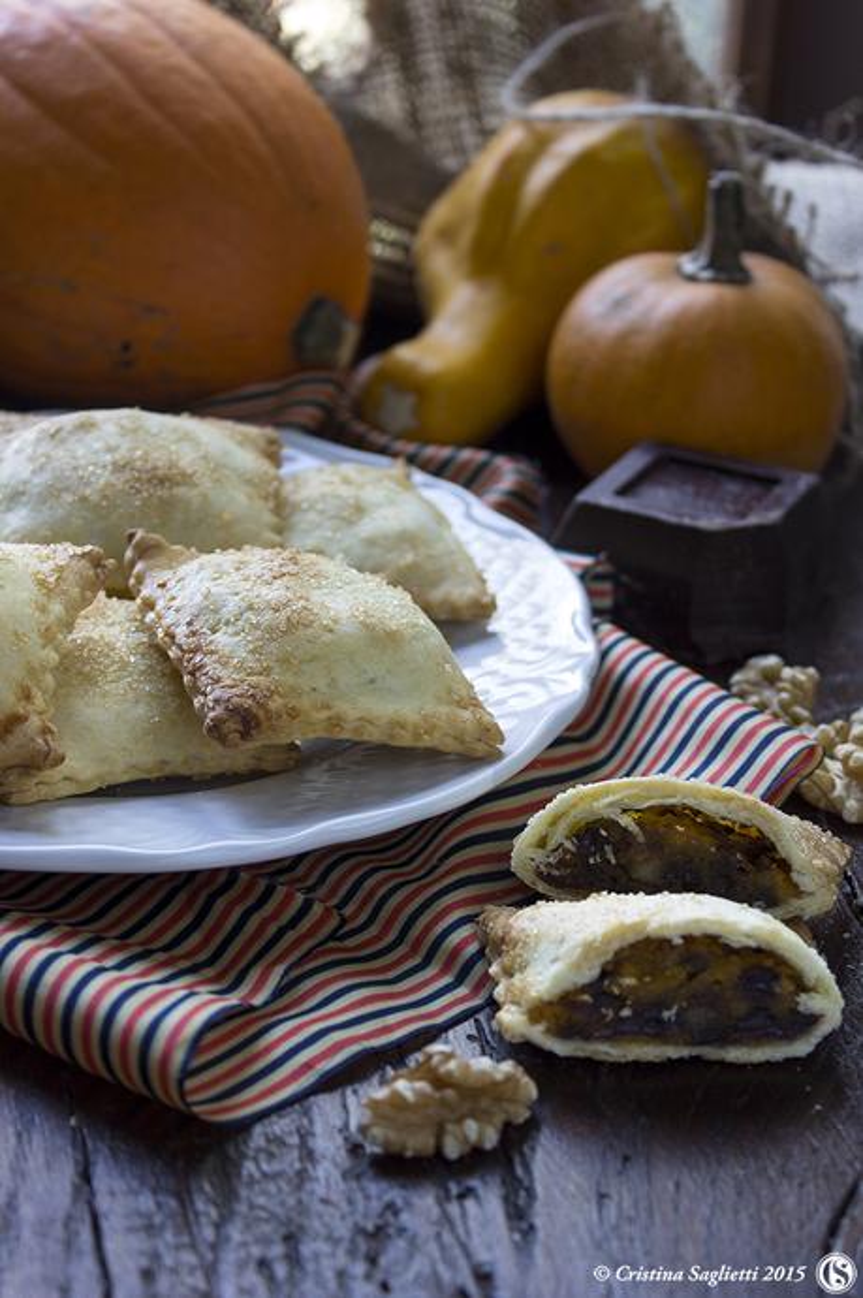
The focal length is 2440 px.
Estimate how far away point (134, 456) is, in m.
0.627
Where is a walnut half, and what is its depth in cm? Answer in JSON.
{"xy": [446, 1105], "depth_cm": 49.2}
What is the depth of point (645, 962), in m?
0.507
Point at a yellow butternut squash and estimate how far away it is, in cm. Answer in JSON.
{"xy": [525, 260], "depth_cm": 81.7}
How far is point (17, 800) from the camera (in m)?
0.542
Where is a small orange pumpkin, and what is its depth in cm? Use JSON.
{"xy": [700, 354], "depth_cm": 73.2}
